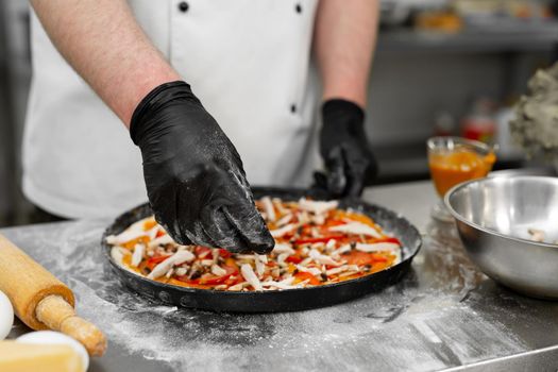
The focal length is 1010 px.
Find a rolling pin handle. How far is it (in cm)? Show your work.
Position in the image: (70, 323)
Opposite edges: (39, 302), (104, 349)
Size in the image = sqrt((104 - 39)^2 + (349 - 302)^2) = 80 px
Actual size ≈ 6.9 cm
Distance from the camera = focal length * actual size / size in the image = 1010 * 6.9 / 80 = 87.1 cm
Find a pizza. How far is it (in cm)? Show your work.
Position in the image: (285, 267)
Opposite edges: (113, 258), (400, 243)
Size in the image = sqrt((400 - 113)^2 + (258 - 243)^2) = 287 px
Actual size ≈ 30.8 cm
Distance from the camera = focal length * actual size / size in the image = 1010 * 30.8 / 287 = 108.4 cm
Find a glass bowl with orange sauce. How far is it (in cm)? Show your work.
Position in the image: (456, 166)
Opposite edges: (432, 215), (474, 140)
Size in the image = sqrt((474 - 432)^2 + (215 - 140)^2) = 86 px
Actual size ≈ 10.6 cm
Distance from the camera = focal length * actual size / size in the image = 1010 * 10.6 / 86 = 124.5 cm
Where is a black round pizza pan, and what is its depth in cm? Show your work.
Position in the image: (273, 296)
Opposite edges: (120, 280), (417, 251)
Size in the image = sqrt((417 - 120)^2 + (280 - 251)^2) = 298 px
Actual size ≈ 29.0 cm
Distance from the camera = focal length * actual size / size in the image = 1010 * 29.0 / 298 = 98.3 cm
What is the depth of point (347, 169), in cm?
126.8
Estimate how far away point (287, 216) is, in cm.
118.1
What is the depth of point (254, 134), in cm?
134.3
